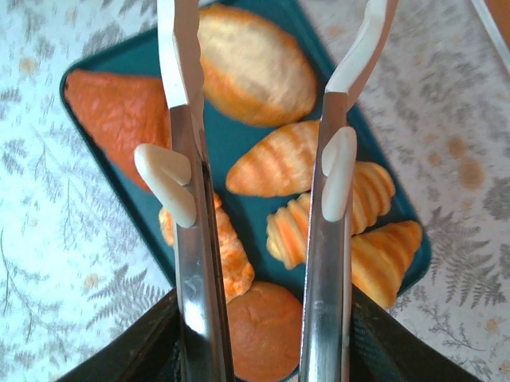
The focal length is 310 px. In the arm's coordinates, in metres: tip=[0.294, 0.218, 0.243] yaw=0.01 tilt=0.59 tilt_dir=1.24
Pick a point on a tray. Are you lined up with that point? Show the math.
Tray: pixel (135, 56)
Going straight down, the gripper lands at: (212, 244)
Error right in the image ≈ -0.077 m
Error up in the image ≈ 0.192 m
Image right, in the arm's axes = (cos(yaw), sin(yaw)) = (cos(0.01), sin(0.01)) = (1.000, 0.010)
Image up, in the arm's axes = (-sin(yaw), cos(yaw)) = (-0.010, 1.000)
Move = error right * image right + error up * image up = -0.077 * (1.000, 0.010) + 0.192 * (-0.010, 1.000) = (-0.079, 0.191) m
Target = tip + move = (0.294, 0.218) + (-0.079, 0.191) = (0.215, 0.409) m
Length of the move = sqrt((-0.079)^2 + 0.191^2) = 0.207 m
Lined up (within 0.02 m)? 0.207 >= 0.02, so no
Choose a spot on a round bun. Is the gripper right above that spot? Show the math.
Round bun: pixel (264, 316)
Going straight down, the gripper lands at: (212, 244)
Error right in the image ≈ 0.043 m
Error up in the image ≈ -0.062 m
Image right, in the arm's axes = (cos(yaw), sin(yaw)) = (cos(0.01), sin(0.01)) = (1.000, 0.010)
Image up, in the arm's axes = (-sin(yaw), cos(yaw)) = (-0.010, 1.000)
Move = error right * image right + error up * image up = 0.043 * (1.000, 0.010) + (-0.062) * (-0.010, 1.000) = (0.044, -0.062) m
Target = tip + move = (0.294, 0.218) + (0.044, -0.062) = (0.338, 0.156) m
Length of the move = sqrt(0.044^2 + (-0.062)^2) = 0.076 m
Lined up (within 0.02 m)? 0.076 >= 0.02, so no
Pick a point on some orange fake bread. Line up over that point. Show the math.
Orange fake bread: pixel (237, 270)
Going straight down, the gripper lands at: (212, 244)
Error right in the image ≈ 0.020 m
Error up in the image ≈ -0.020 m
Image right, in the arm's axes = (cos(yaw), sin(yaw)) = (cos(0.01), sin(0.01)) = (1.000, 0.010)
Image up, in the arm's axes = (-sin(yaw), cos(yaw)) = (-0.010, 1.000)
Move = error right * image right + error up * image up = 0.020 * (1.000, 0.010) + (-0.020) * (-0.010, 1.000) = (0.020, -0.020) m
Target = tip + move = (0.294, 0.218) + (0.020, -0.020) = (0.314, 0.198) m
Length of the move = sqrt(0.020^2 + (-0.020)^2) = 0.028 m
Already lined up (within 0.02 m)? 0.028 >= 0.02, so no
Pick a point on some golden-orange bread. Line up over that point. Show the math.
Golden-orange bread: pixel (276, 167)
Going straight down, the gripper lands at: (212, 244)
Error right in the image ≈ 0.058 m
Error up in the image ≈ 0.073 m
Image right, in the arm's axes = (cos(yaw), sin(yaw)) = (cos(0.01), sin(0.01)) = (1.000, 0.010)
Image up, in the arm's axes = (-sin(yaw), cos(yaw)) = (-0.010, 1.000)
Move = error right * image right + error up * image up = 0.058 * (1.000, 0.010) + 0.073 * (-0.010, 1.000) = (0.057, 0.074) m
Target = tip + move = (0.294, 0.218) + (0.057, 0.074) = (0.351, 0.292) m
Length of the move = sqrt(0.057^2 + 0.074^2) = 0.093 m
Already lined up (within 0.02 m)? 0.093 >= 0.02, so no
